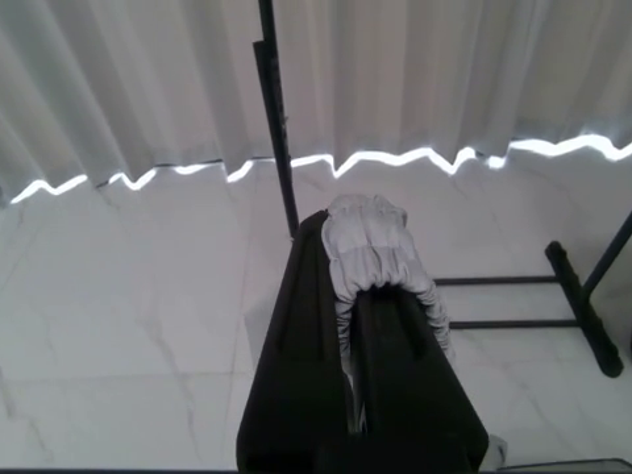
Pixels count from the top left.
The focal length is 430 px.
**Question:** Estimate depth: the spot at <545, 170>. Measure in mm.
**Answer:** 1528

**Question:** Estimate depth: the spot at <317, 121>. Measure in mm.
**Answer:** 1506

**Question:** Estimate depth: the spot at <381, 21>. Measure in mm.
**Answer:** 1271

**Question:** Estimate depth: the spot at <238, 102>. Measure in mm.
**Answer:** 1457

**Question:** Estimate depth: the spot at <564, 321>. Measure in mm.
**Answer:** 1115

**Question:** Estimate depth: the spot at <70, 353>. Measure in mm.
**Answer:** 1149

